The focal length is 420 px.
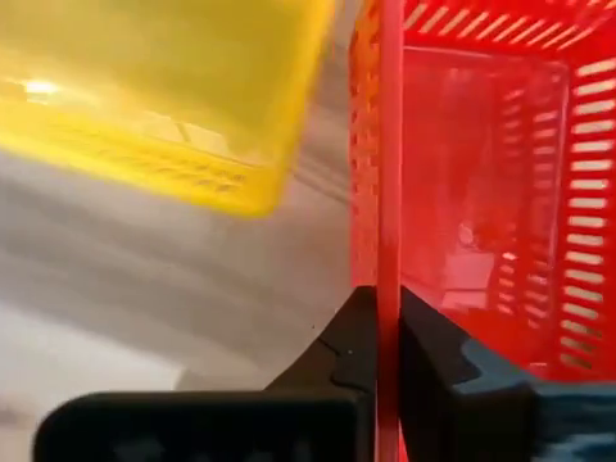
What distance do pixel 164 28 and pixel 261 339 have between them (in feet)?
0.51

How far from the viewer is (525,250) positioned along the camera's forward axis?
201 millimetres

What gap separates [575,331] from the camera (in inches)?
7.66

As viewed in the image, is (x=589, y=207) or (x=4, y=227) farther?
(x=4, y=227)

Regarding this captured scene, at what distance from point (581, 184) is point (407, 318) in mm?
160

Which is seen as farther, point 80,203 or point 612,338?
point 80,203

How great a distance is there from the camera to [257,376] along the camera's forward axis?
0.703 ft

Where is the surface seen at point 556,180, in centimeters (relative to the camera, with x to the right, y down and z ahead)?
(12.4, -2.5, 19.7)

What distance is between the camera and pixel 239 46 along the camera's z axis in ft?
0.65

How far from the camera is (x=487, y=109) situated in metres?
0.19

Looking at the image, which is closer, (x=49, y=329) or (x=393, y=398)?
(x=393, y=398)

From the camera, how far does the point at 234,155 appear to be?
203 mm

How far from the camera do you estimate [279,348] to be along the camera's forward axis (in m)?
0.21

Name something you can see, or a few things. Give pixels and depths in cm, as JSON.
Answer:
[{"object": "red basket", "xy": [540, 193], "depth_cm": 19.8}]

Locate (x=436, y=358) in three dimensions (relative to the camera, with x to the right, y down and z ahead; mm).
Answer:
(21, 20, 65)

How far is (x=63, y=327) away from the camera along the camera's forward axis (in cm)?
21.3

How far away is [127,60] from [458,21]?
14.9 centimetres
